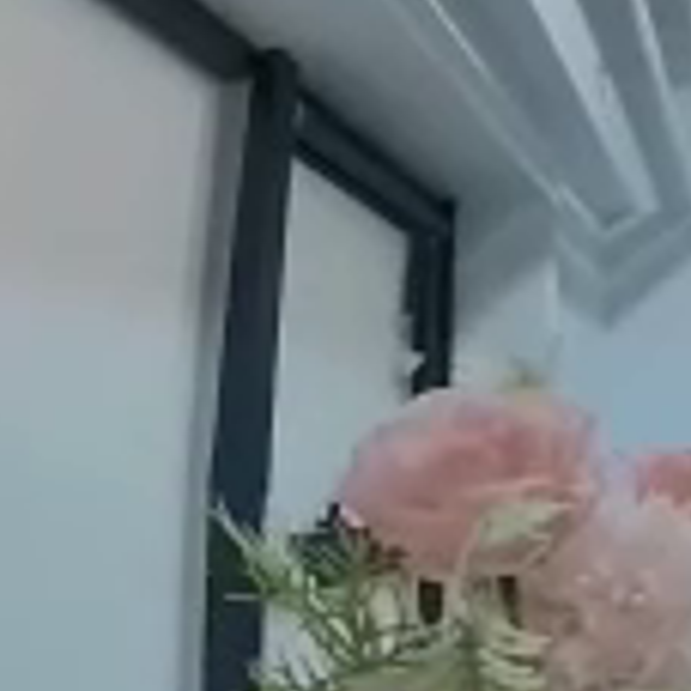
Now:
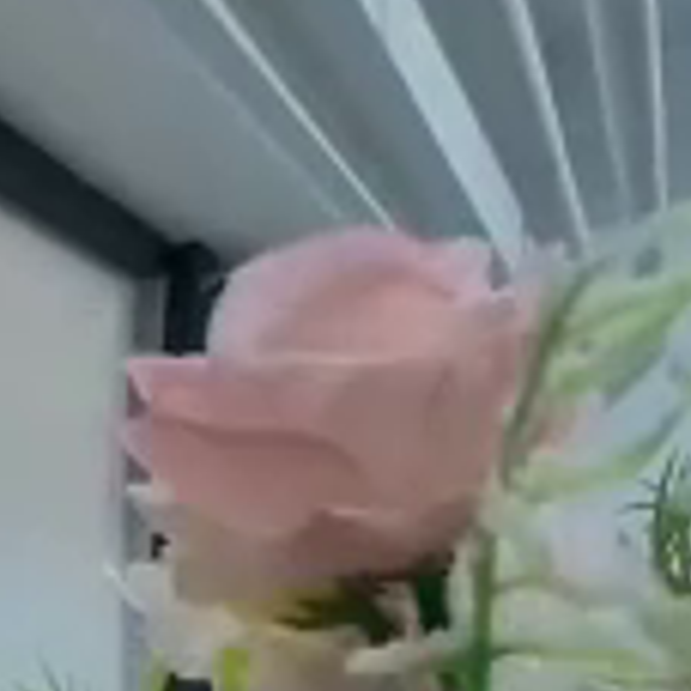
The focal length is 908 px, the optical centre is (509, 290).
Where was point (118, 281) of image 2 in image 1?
[207, 83]
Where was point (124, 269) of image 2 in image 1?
[213, 72]
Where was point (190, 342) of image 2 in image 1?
[272, 144]
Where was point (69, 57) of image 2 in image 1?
out of view
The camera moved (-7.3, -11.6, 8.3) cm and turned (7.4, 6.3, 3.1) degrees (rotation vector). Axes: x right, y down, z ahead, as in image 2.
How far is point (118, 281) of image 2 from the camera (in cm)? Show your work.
In image 1: (207, 83)
Lens distortion: too large to triangulate
Estimated depth ≈ 141.4 cm
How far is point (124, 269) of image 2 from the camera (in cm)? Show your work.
In image 1: (213, 72)
Lens distortion: too large to triangulate
Estimated depth ≈ 140.5 cm
